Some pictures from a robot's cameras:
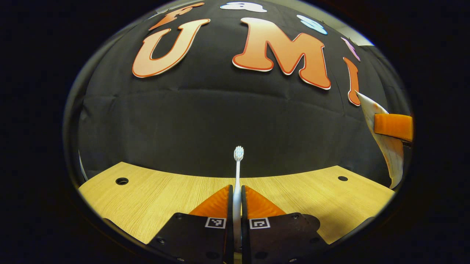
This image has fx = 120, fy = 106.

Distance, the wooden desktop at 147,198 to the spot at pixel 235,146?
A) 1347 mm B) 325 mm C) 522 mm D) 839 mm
B
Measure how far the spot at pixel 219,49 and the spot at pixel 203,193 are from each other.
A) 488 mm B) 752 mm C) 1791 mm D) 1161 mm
A
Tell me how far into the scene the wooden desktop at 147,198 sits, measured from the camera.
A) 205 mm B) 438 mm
A
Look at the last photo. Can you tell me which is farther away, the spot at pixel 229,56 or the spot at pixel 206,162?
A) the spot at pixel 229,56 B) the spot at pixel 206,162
B
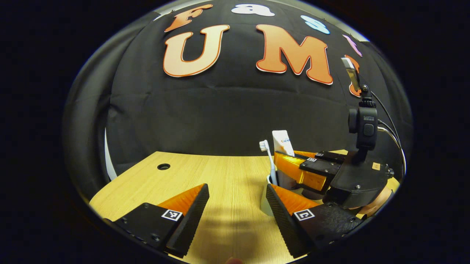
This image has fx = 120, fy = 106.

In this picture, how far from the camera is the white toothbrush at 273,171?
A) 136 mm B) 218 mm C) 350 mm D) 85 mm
B
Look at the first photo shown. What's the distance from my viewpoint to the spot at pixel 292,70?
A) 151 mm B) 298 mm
B
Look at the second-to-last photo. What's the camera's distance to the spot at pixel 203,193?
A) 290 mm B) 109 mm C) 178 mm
A
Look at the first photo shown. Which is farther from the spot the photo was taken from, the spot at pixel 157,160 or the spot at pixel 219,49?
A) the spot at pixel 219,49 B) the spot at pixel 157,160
B
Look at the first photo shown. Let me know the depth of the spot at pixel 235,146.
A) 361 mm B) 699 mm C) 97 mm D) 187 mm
A
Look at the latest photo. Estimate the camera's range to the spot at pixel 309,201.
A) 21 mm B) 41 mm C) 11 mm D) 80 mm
D
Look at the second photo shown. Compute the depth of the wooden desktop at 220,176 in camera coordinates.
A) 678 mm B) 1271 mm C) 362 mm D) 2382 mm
C
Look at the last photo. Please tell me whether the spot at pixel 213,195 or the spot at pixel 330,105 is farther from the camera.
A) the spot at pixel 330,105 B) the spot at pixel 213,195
A
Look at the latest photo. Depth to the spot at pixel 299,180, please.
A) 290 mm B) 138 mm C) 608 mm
B
